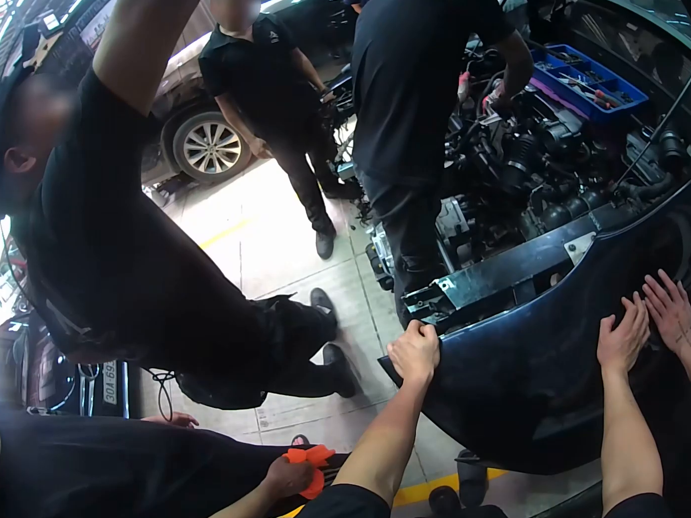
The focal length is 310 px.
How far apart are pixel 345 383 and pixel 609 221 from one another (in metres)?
1.233

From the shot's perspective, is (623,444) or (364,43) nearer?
(623,444)

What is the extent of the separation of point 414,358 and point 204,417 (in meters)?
1.791

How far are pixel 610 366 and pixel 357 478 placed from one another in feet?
1.463

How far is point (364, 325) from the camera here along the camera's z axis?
152.6cm

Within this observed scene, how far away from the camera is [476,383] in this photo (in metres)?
0.524

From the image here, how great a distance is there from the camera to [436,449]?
4.034 feet

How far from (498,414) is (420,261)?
0.488 metres

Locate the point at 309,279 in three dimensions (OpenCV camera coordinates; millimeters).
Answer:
(-215, 120, 1811)

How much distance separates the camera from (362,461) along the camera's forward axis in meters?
0.314

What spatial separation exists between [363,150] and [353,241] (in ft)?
3.496

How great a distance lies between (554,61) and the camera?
79.2 cm

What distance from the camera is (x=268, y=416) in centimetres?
149.5

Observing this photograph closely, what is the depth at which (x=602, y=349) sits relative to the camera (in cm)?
38.1

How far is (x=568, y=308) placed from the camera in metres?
0.491

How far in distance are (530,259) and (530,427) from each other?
42.0 cm

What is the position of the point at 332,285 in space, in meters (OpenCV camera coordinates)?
(-0.073, 0.153, 1.760)

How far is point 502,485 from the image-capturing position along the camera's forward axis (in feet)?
2.970

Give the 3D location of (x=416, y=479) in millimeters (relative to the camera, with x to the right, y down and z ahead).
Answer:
(266, 957, 1038)
